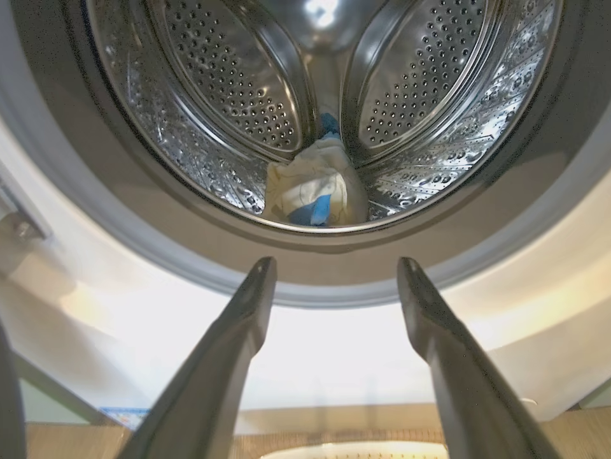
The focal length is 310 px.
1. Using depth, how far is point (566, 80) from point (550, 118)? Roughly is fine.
The distance is about 1 inch.
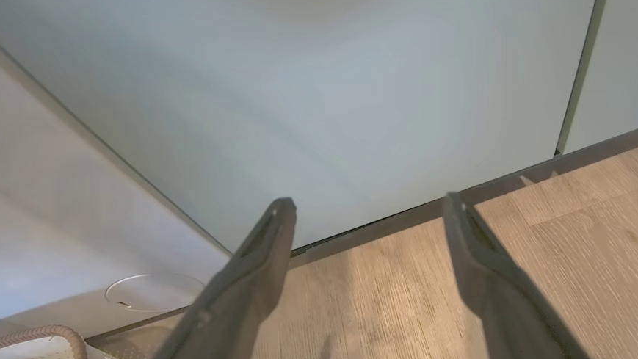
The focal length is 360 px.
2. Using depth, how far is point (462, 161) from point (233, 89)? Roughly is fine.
The distance is about 10 inches.
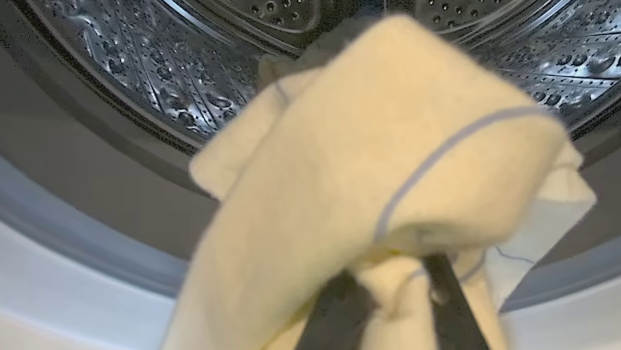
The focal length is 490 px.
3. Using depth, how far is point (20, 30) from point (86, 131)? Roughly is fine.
The distance is about 2 inches.
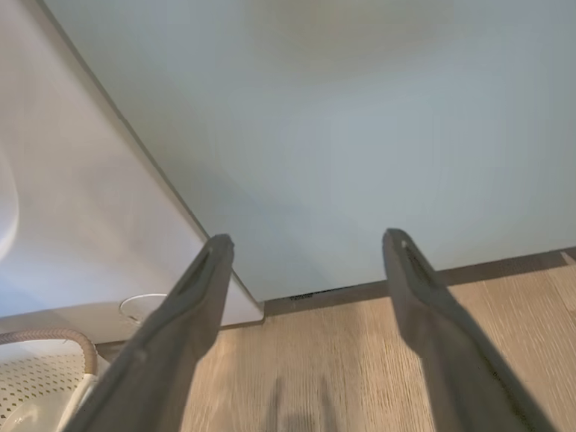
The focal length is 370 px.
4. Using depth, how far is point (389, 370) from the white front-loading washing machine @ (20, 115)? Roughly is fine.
The distance is about 18 inches.
